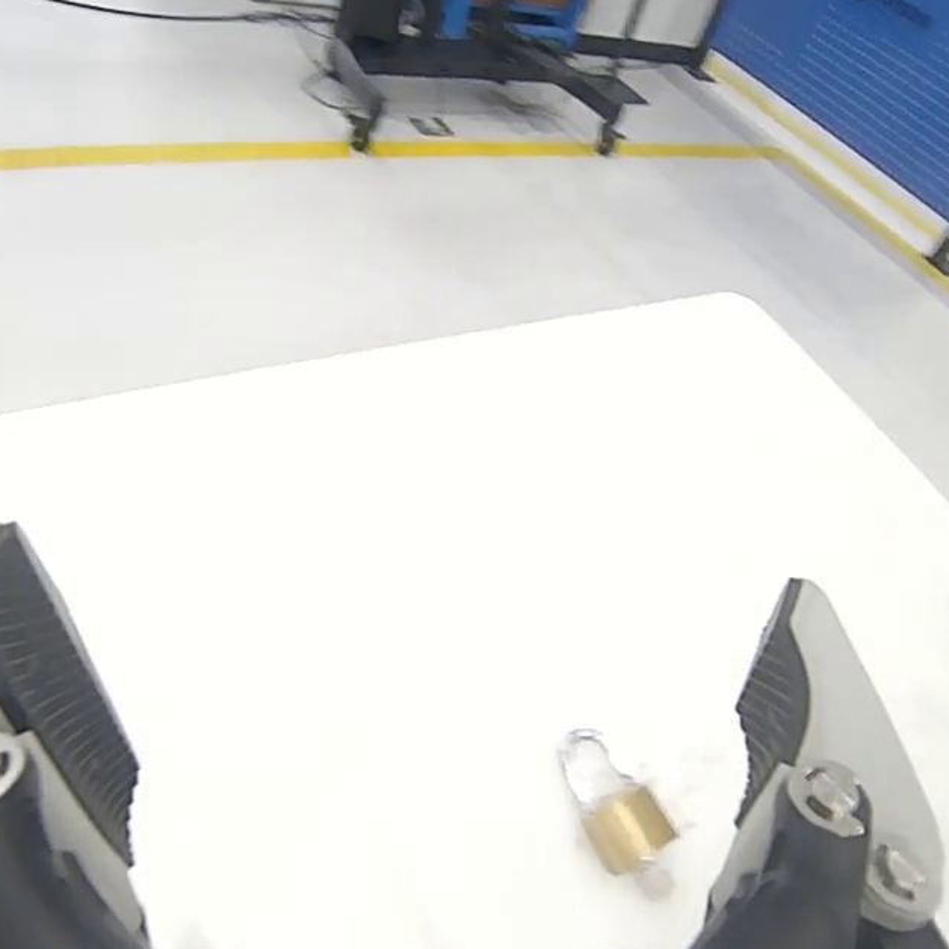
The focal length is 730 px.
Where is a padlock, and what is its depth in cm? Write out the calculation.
Position in the image: (627, 827)
Opposite edges: (566, 736), (651, 863)
Size in pixels = √((651 − 566)² + (863 − 736)²) = 153 px
True size ≈ 7.9 cm
Distance = focal length × true size ÷ size in pixels = 730 × 7.9 ÷ 153 = 37.7 cm
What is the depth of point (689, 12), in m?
2.94
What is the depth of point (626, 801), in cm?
39.1
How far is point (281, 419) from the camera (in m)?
0.49
